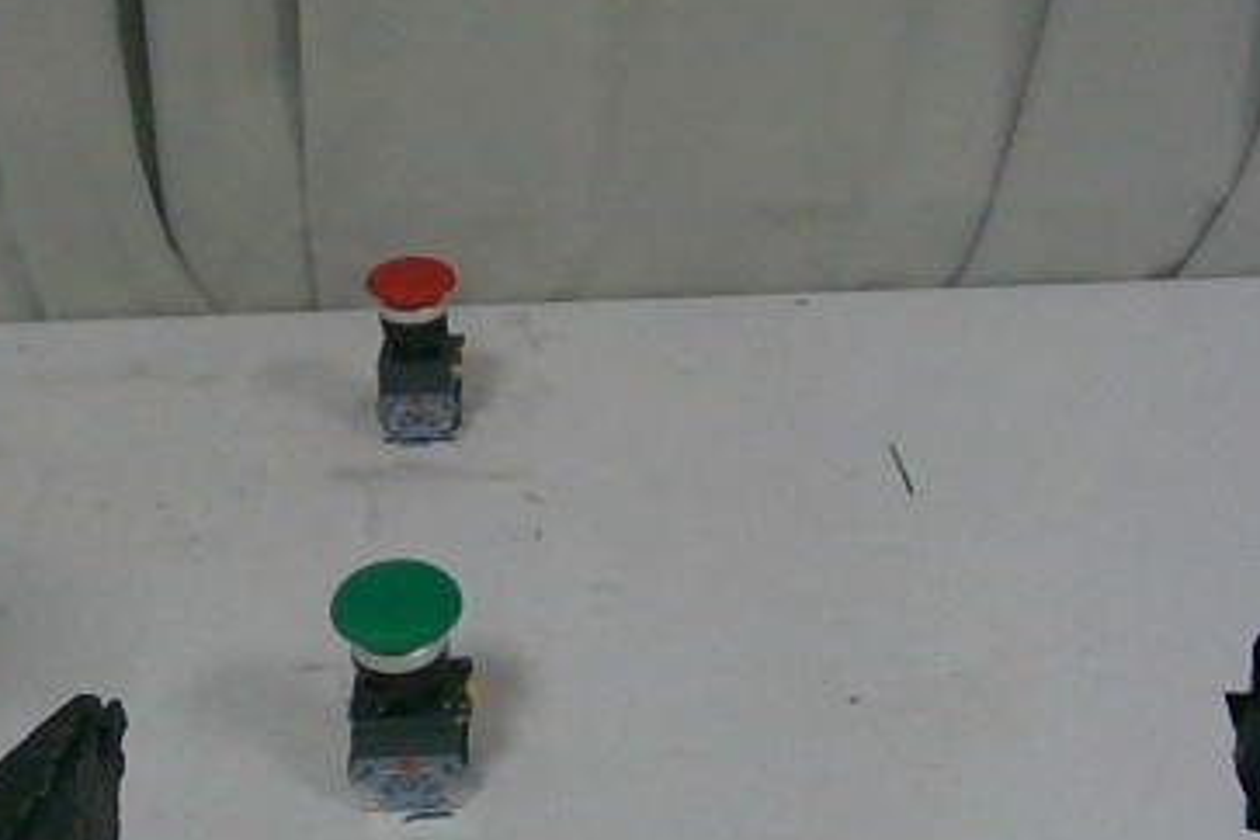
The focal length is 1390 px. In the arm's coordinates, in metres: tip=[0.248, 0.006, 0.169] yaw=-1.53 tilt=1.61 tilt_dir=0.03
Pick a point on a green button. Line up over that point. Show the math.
Green button: pixel (397, 609)
Where the gripper would land: below the picture
Offset right in the picture ≈ -0.047 m
Offset up in the picture ≈ 0.243 m
Picture right, in the arm's axes = (cos(yaw), sin(yaw)) = (cos(-1.53), sin(-1.53)) = (0.041, -0.999)
Picture up, in the arm's axes = (-sin(yaw), cos(yaw)) = (0.999, 0.041)
Move = offset right * picture right + offset up * picture up = -0.047 * (0.041, -0.999) + 0.243 * (0.999, 0.041) = (0.241, 0.057) m
Goal = tip + move = (0.248, 0.006) + (0.241, 0.057) = (0.489, 0.063) m
Distance to move = sqrt(0.241^2 + 0.057^2) = 0.248 m
Lined up to begin with (within 0.02 m)? 0.248 >= 0.02, so no
